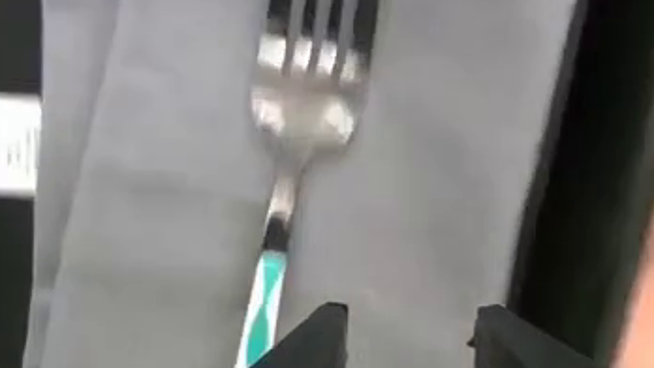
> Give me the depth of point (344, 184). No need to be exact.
~16 cm
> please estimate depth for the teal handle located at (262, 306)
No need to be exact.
~16 cm
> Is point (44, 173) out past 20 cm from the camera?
no
